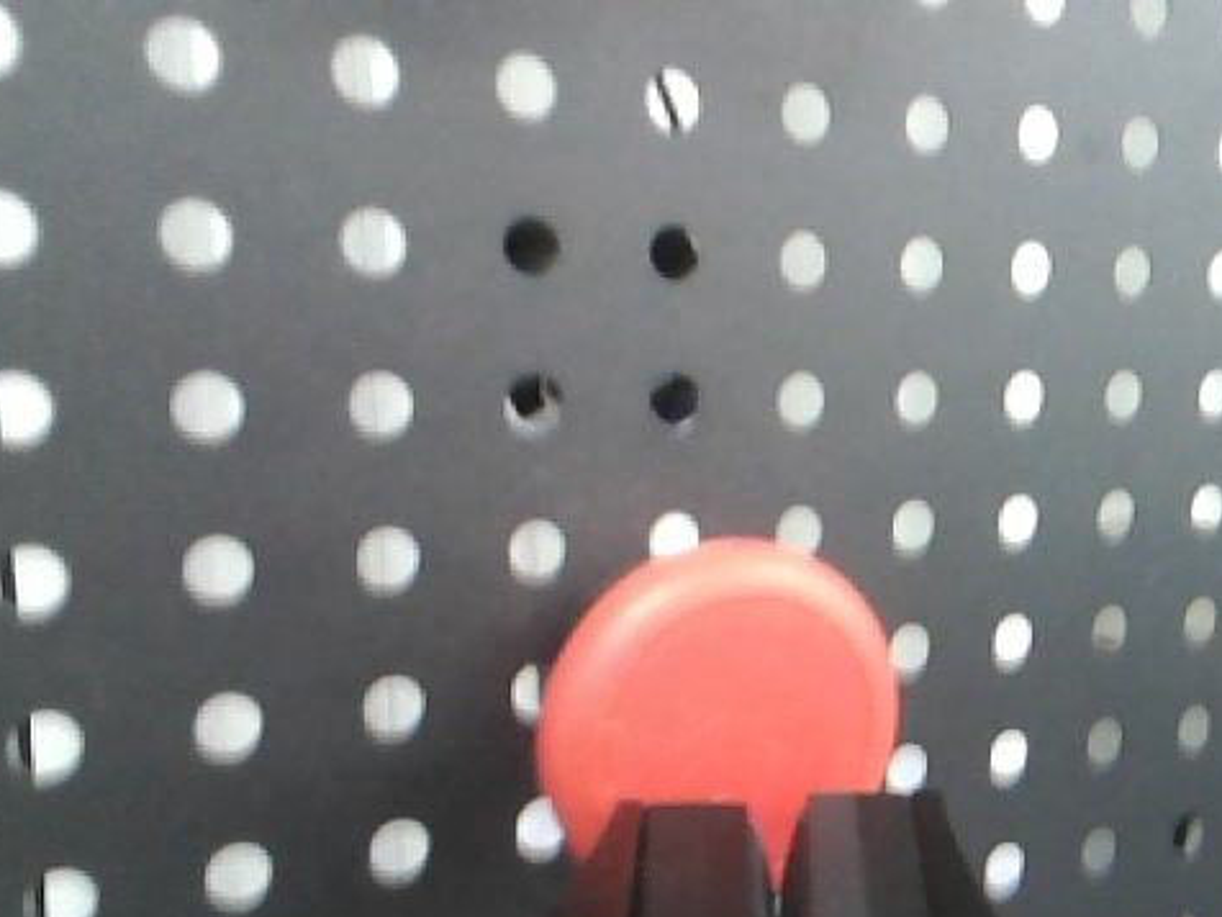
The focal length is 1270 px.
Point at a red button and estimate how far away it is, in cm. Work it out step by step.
Pixel: (720, 674)
Edge pixels: (547, 679), (898, 730)
Size in the image = √((898 - 547)² + (730 - 679)²) = 355 px
Actual size ≈ 4.1 cm
Depth = focal length · actual size / size in the image = 1270 · 4.1 / 355 = 14.7 cm
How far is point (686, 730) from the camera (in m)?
0.138
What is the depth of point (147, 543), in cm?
13.5
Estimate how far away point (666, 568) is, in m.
0.136
